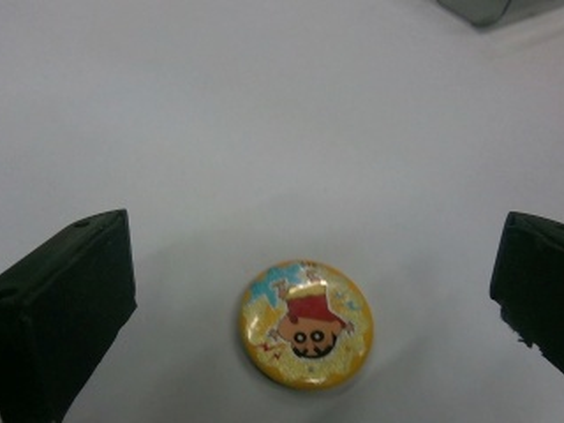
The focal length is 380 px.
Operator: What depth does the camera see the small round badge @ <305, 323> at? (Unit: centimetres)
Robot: About 12.9 centimetres.
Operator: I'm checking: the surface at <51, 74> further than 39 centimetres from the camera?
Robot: Nope.
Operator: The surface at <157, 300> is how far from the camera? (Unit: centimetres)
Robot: It's roughly 13.4 centimetres from the lens.
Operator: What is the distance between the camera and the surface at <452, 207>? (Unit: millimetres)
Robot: 170 millimetres or so.
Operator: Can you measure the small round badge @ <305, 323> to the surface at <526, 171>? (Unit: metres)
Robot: It comes to 0.138 metres.
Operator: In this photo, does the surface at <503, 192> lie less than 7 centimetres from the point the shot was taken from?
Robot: Nope.
